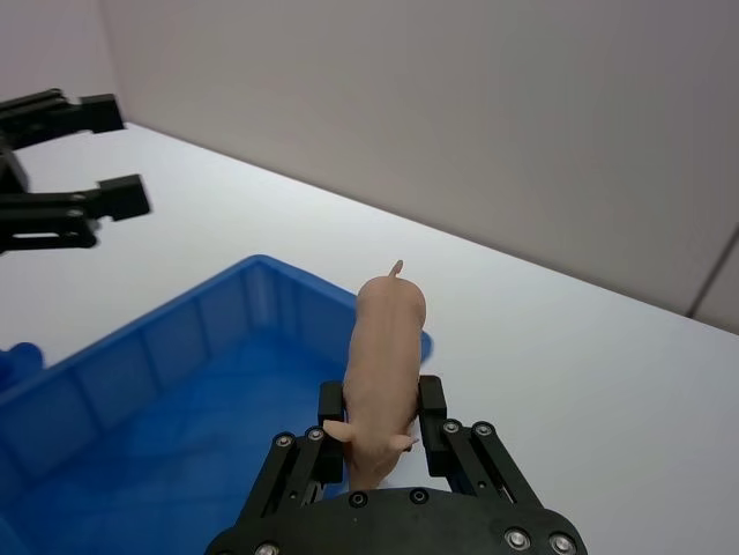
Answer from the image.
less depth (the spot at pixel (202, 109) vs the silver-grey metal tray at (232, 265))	Silver-grey metal tray not visible.
